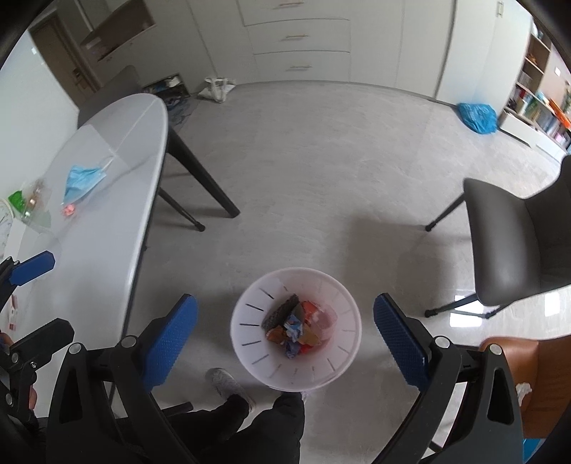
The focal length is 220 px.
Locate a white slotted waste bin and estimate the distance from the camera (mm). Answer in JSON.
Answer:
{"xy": [343, 314], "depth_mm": 462}

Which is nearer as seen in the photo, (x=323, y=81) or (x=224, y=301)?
(x=224, y=301)

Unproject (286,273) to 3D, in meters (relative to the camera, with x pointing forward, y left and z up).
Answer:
(0.443, -0.002, -0.078)

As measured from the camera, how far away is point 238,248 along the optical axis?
104.7 centimetres

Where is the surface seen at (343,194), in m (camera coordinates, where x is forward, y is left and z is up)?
(1.088, -0.301, 0.210)

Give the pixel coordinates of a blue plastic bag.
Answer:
(476, 116)

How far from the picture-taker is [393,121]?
50.10 inches

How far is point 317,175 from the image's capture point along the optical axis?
116.1 centimetres

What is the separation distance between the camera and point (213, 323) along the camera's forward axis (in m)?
0.91

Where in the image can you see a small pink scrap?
(68, 210)

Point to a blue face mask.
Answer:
[84,180]

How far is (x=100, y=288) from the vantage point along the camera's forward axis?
0.23 metres

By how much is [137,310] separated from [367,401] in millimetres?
1248

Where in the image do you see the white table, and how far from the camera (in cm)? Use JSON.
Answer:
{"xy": [118, 200], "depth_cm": 29.5}

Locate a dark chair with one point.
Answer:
(514, 246)

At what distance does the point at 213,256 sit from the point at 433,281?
1077mm

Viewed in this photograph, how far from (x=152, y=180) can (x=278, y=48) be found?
1736 millimetres

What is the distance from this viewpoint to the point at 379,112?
132.1 cm

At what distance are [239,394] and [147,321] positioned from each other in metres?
0.62

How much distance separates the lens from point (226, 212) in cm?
114.4

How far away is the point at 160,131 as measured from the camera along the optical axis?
0.35 metres

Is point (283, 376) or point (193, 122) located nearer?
point (283, 376)

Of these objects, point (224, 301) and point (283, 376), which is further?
point (224, 301)
